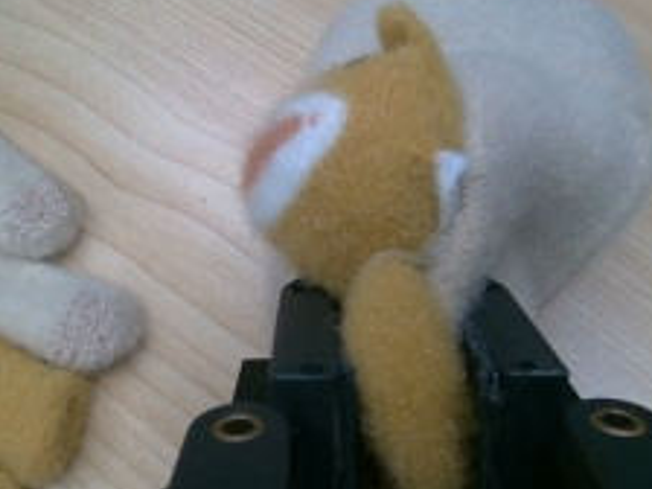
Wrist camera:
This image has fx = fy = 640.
Input: Is the spot at (426, 222) nearer to the camera than the spot at (74, 298), or the other way round?
(1) the spot at (74, 298)
(2) the spot at (426, 222)
Output: (2)
Input: Which of the spot at (516, 449) and the spot at (68, 138) is the camera farther from?
(1) the spot at (516, 449)
(2) the spot at (68, 138)
Output: (2)
Input: Tell me how far into the scene the spot at (569, 400) sits, measured from the camera.
(1) 11.8 cm
(2) 7.3 cm
Output: (2)
Input: Depth of the spot at (458, 144) from the viewer?
(1) 9.1 cm
(2) 5.8 cm
(3) 14.4 cm
Output: (1)
Input: Please give distance of the spot at (68, 138) from the spot at (569, 400).
(1) 15.8 cm
(2) 10.5 cm
Output: (1)
